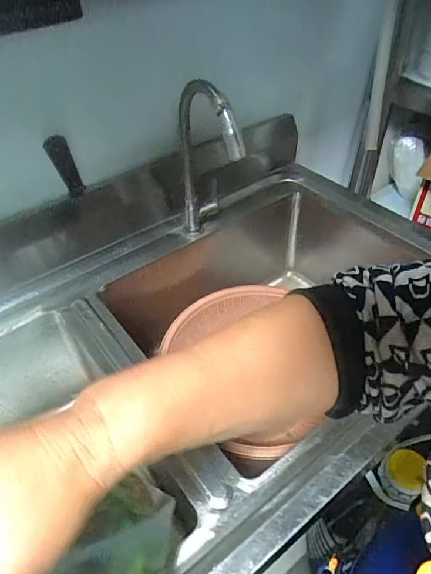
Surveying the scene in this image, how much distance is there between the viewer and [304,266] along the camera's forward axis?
1.034 m

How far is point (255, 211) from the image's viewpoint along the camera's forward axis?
3.016ft

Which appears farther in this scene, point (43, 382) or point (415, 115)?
point (415, 115)

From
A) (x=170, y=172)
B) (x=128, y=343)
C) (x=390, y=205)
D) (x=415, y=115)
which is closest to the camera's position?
(x=128, y=343)

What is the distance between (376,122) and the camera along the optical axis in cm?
103.9

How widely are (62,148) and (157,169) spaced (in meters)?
0.190

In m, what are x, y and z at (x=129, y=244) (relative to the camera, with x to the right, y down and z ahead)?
(-0.163, -0.081, 0.790)

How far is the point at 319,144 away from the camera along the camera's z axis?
1.132 m

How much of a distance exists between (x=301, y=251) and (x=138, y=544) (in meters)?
0.801

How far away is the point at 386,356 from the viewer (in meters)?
0.251

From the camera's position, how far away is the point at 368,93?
897 millimetres

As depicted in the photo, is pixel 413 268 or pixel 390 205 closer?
pixel 413 268

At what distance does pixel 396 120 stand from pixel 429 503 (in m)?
1.018

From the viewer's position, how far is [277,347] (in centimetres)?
24.3

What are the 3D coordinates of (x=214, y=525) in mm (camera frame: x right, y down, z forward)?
(-2, 256, 448)

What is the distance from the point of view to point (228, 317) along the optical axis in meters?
0.893

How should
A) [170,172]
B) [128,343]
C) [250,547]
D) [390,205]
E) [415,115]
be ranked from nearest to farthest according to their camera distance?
[250,547]
[128,343]
[170,172]
[415,115]
[390,205]

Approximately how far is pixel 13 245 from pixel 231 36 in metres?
0.565

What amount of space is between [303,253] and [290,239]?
0.051 meters

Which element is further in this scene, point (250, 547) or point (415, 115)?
point (415, 115)

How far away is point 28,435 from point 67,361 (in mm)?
622

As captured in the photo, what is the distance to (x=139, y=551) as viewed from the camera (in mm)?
326

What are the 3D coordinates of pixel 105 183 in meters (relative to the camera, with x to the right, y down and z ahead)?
(-0.203, -0.193, 0.775)
